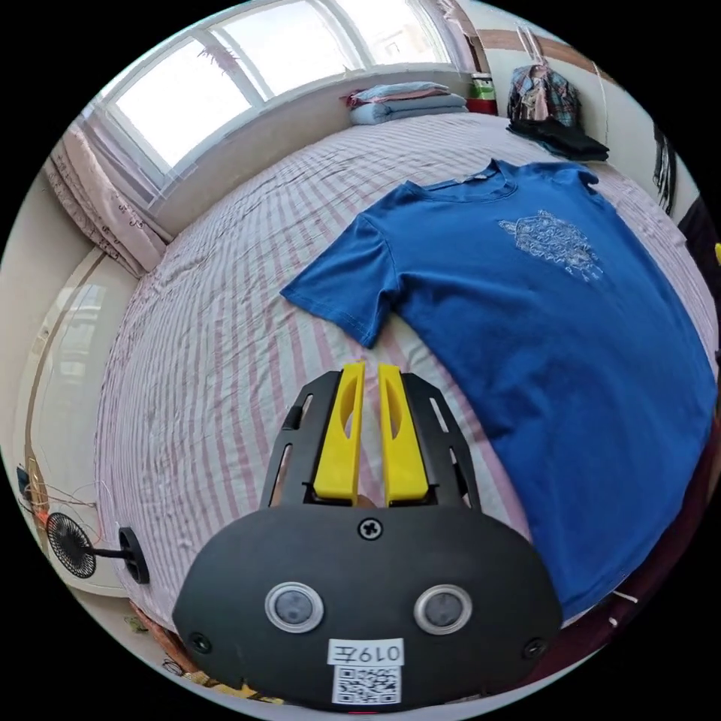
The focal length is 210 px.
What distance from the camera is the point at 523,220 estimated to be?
0.240 meters

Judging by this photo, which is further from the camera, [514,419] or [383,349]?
[383,349]

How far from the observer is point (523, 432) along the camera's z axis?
163 mm

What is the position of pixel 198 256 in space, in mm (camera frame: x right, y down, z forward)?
(-701, -462, 663)

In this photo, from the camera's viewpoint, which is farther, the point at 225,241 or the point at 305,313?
the point at 225,241

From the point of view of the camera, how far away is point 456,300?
0.757 ft

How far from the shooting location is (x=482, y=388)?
0.637 feet

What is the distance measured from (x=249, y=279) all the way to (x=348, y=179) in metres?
0.412

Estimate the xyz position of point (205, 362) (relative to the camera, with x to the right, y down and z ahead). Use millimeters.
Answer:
(-319, -6, 357)

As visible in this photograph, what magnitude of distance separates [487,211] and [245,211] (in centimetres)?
90.1

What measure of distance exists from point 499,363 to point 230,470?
0.379 metres

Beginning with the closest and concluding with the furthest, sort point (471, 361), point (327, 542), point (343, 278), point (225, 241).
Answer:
point (327, 542) < point (471, 361) < point (343, 278) < point (225, 241)

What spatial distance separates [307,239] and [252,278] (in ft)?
0.483

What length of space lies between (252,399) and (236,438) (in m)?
0.067

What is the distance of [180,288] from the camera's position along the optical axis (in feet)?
1.959

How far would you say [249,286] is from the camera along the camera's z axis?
1.310ft

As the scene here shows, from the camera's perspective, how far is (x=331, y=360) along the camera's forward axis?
0.269 meters

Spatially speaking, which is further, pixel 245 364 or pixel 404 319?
pixel 245 364

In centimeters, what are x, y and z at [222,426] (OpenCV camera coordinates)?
(-22.4, 9.7, 28.5)

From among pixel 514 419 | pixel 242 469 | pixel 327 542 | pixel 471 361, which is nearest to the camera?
pixel 327 542

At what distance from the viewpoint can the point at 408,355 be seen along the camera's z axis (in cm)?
24.1

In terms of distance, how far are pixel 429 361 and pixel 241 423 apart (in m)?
0.269

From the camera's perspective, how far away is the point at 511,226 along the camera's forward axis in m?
0.242
